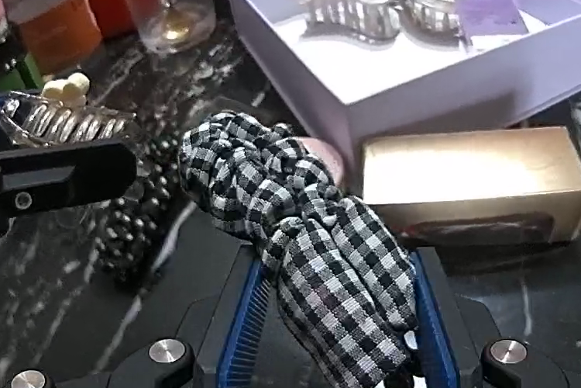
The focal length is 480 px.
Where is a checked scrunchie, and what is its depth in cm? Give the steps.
Position in the image: (318, 225)
Opposite edges: (271, 283), (372, 209)
Apparent span = sqrt((372 - 271)**2 + (283 - 209)**2) = 125 px
Real span ~ 3.1 cm
Depth = focal length * real span / apparent span = 480 * 3.1 / 125 = 11.9 cm
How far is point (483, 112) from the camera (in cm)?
25.9
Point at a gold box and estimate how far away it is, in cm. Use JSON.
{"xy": [476, 174], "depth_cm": 19.8}
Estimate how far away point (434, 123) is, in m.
0.25
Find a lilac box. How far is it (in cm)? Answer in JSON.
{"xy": [426, 85], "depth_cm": 23.0}
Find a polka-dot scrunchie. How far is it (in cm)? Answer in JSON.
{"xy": [139, 209], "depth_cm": 23.4}
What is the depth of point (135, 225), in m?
0.23
